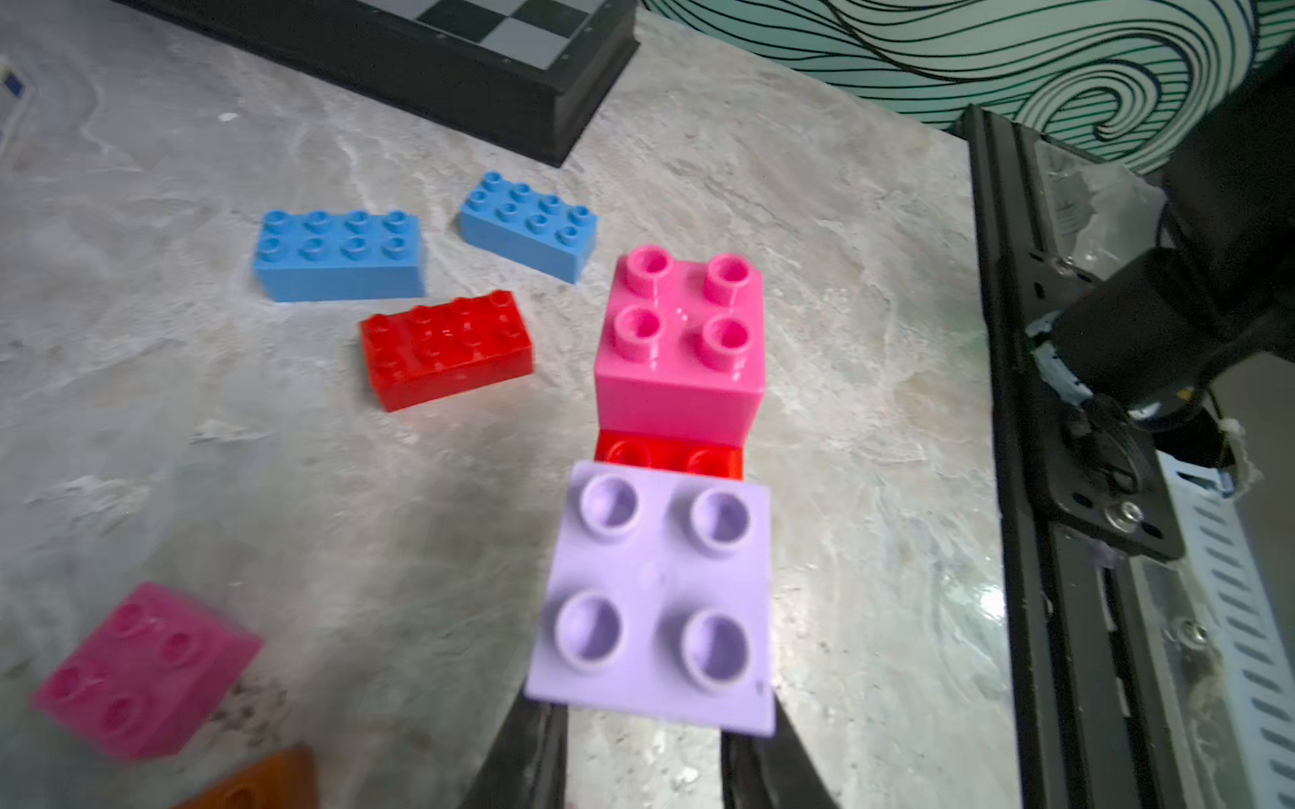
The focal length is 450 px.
For the blue brick at (326, 257), the width is 36 mm.
The distance between the lens and the pink brick at (695, 310) is 79 mm.
From the lens, the blue brick at (326, 257) is about 195 mm away.
A string stretched from the blue brick at (326, 257) to the pink brick at (695, 310) would measure 191 mm.
